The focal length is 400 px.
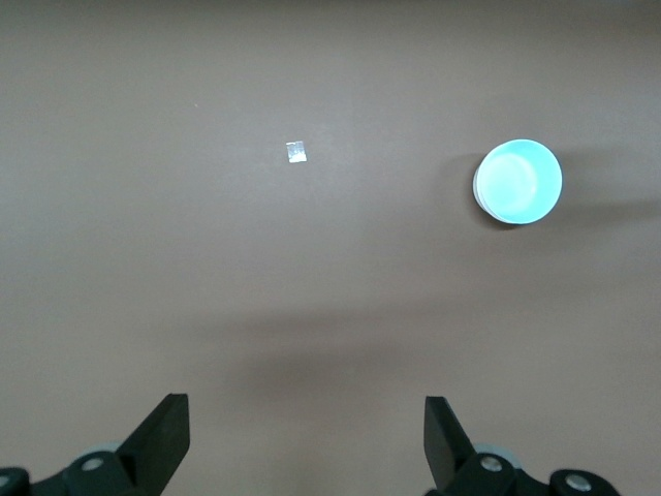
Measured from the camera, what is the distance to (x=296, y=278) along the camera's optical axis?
61.9cm

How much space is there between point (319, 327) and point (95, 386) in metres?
0.362

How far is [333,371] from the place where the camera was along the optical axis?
2.080 ft

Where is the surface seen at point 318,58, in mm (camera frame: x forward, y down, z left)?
(593, -289, 22)

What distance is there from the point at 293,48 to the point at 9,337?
0.614 metres

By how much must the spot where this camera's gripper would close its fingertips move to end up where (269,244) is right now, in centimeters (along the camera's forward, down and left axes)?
(44.8, -7.5, 8.8)

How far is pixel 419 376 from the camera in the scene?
64.1 centimetres

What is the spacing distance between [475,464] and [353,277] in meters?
0.519

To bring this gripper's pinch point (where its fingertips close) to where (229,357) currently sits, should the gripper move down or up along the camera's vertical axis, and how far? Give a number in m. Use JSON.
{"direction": "down", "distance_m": 0.101}

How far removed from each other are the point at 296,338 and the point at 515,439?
0.401m

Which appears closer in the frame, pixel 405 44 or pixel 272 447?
pixel 405 44

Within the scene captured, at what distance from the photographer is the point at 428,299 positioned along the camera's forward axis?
63.1cm

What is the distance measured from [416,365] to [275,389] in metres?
0.228

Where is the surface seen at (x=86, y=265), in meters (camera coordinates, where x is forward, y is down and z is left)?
(0.603, 0.019, 0.375)

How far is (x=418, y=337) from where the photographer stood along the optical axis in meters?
0.636

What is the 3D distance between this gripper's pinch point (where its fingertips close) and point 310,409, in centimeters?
51.1

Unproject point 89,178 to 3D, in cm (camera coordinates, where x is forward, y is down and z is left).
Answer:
(59.2, -11.1, 36.4)

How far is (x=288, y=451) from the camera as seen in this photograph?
643 mm

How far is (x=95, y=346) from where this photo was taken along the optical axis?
0.614 metres

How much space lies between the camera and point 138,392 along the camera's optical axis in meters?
0.622

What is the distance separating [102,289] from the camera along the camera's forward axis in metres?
0.607

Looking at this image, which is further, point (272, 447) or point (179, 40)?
point (272, 447)

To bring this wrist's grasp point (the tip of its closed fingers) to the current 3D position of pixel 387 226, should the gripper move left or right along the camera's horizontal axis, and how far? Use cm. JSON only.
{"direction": "right", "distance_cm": 9.4}

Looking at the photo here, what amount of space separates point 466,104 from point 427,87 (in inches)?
2.60
